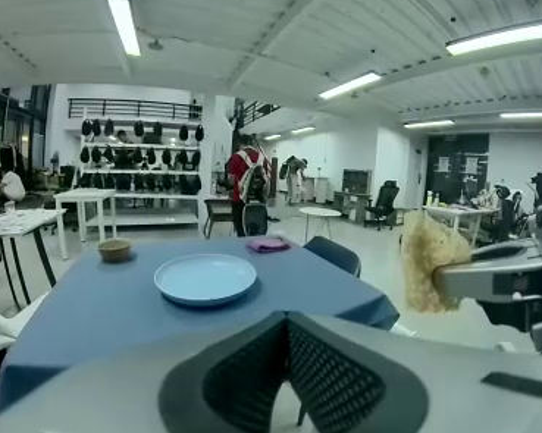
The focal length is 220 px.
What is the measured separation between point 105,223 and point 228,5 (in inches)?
129.35

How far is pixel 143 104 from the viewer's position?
21.749ft

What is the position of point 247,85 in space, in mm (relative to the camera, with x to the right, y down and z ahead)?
(-477, -2543, 3889)

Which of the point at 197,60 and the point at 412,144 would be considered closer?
the point at 197,60

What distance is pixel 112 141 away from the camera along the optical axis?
299.0 cm

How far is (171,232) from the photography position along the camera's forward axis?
336.4cm

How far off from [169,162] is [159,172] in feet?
0.770

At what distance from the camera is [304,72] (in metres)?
3.212

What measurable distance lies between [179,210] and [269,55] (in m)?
3.132

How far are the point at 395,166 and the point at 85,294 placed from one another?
18.953 ft

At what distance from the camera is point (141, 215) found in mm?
3521

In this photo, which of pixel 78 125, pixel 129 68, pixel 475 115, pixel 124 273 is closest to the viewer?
pixel 124 273

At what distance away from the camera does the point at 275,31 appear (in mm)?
2062

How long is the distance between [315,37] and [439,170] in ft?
15.961

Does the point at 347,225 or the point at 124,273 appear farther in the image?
the point at 347,225

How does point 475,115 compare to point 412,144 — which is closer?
point 475,115

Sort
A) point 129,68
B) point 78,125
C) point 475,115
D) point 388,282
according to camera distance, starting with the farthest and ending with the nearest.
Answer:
point 78,125
point 475,115
point 129,68
point 388,282

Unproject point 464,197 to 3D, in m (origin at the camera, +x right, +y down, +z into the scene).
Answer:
(3.458, -0.292, 3.161)

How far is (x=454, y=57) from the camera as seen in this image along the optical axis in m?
1.911

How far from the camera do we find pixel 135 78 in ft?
10.432

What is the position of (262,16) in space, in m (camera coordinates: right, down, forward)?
(-0.119, -2.192, 1.900)

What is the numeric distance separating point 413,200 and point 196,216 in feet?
17.618

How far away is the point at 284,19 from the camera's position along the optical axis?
1857 millimetres
